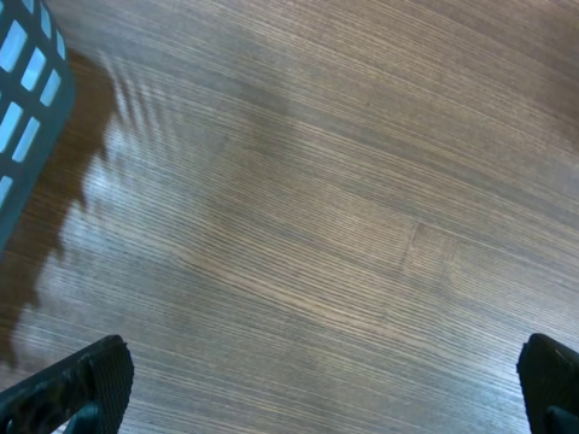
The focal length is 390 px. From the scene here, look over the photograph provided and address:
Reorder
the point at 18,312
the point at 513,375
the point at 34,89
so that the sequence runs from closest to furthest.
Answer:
the point at 34,89, the point at 18,312, the point at 513,375

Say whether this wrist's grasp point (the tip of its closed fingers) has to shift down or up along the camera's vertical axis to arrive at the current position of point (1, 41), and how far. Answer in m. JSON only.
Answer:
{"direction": "up", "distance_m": 0.115}

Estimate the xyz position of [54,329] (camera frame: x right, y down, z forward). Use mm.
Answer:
(-157, 76, 278)

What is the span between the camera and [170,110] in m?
0.305

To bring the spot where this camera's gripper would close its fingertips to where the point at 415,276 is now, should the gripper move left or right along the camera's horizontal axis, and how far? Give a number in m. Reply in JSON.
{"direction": "right", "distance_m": 0.092}

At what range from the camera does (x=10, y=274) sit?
0.281 metres

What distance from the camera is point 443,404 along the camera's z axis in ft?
0.959

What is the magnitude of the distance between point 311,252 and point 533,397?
21.9cm

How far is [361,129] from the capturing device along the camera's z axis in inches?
12.46

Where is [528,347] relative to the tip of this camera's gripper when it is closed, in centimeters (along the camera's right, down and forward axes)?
(4.9, -0.3, -0.7)

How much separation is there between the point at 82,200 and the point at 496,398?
34.8 centimetres

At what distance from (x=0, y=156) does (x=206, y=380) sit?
0.609 feet

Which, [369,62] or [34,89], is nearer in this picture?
[34,89]

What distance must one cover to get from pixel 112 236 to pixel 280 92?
16.6 cm

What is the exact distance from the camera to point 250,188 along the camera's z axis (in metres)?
0.302

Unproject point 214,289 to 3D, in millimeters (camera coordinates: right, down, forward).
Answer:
(-54, 53, 290)

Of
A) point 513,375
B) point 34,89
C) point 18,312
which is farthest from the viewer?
point 513,375

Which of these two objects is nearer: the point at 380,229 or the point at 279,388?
the point at 279,388

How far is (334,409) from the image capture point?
28.6 centimetres

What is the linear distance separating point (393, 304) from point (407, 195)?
0.088 metres

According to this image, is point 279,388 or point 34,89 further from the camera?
point 279,388

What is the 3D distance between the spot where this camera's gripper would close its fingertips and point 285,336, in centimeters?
20.3

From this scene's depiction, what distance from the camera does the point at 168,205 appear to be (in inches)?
11.64

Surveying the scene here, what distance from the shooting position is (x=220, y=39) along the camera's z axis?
316 millimetres

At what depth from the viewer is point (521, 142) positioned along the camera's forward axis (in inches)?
12.90

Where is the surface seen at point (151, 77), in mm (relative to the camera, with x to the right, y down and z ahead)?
(-104, -106, 307)

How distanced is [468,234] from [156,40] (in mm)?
293
